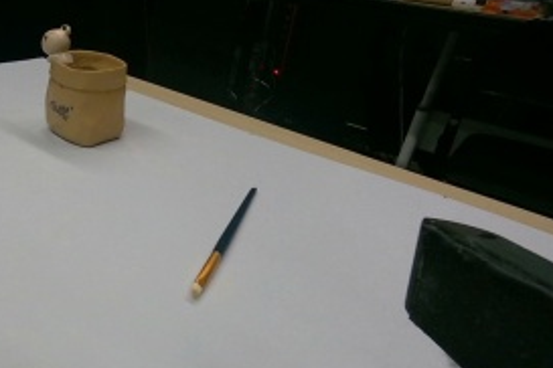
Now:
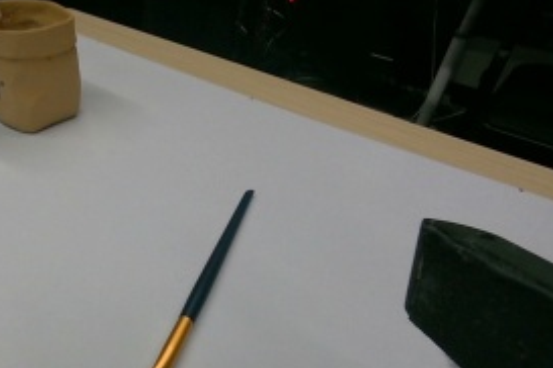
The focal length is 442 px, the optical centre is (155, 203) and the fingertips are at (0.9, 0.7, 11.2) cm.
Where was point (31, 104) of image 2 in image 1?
[92, 124]
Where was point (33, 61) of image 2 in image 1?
[96, 93]
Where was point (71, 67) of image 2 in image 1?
[121, 101]
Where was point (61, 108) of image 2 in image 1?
[111, 130]
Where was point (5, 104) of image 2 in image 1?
[70, 123]
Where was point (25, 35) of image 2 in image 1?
[93, 74]
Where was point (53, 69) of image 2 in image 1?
[109, 100]
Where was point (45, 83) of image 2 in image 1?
[103, 110]
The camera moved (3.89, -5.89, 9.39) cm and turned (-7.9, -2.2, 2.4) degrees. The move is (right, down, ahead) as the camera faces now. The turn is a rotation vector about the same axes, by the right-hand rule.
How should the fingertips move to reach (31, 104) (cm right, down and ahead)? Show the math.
Same point in image 1: (92, 124)
Lens distortion: small
With the camera's turn undone = (92, 124) rotated by (7.9, 2.2, -2.4) degrees = (103, 62)
Disparity in x = 103 − 31 = 72 px
Pixels from centre = 103 − 155 = -52 px
Depth = (focal length × move right − pixels from centre × move ahead) / disparity = (442 × 3.89 − (-52) × 9.39) / 72 = (1719.38 − (-488.28)) / 72 = 2207.66 / 72 = 30.7 cm
Right of the camera = (x − centre x) × depth / focal length = (31 − 155) × 30.7 / 442 = -8.6 cm
Down from the camera = (y − centre y) × depth / focal length = (104 − 203) × 30.7 / 442 = -6.9 cm
From the fingertips = (right, down, depth) − fingertips = (-8.6, -6.9, 30.7) − (0.9, 0.7, 11.2) = (-9.5, -7.6, 19.5) cm
If I closed now, would that point be between the fingertips? no
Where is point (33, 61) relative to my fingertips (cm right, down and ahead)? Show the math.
Same point in image 1: (96, 93)
Lens distortion: small
With the camera's turn undone = (96, 93) rotated by (7.9, 2.2, -2.4) degrees = (105, 29)
Disparity in x = 105 − 33 = 72 px
Pixels from centre = 105 − 155 = -50 px
Depth = (focal length × move right − pixels from centre × move ahead) / disparity = (442 × 3.89 − (-50) × 9.39) / 72 = (1719.38 − (-469.5)) / 72 = 2188.88 / 72 = 30.4 cm
Right of the camera = (x − centre x) × depth / focal length = (33 − 155) × 30.4 / 442 = -8.4 cm
Down from the camera = (y − centre y) × depth / focal length = (61 − 203) × 30.4 / 442 = -9.8 cm
From the fingertips = (right, down, depth) − fingertips = (-8.4, -9.8, 30.4) − (0.9, 0.7, 11.2) = (-9.3, -10.5, 19.2) cm
If I closed now, would that point be between the fingertips? no
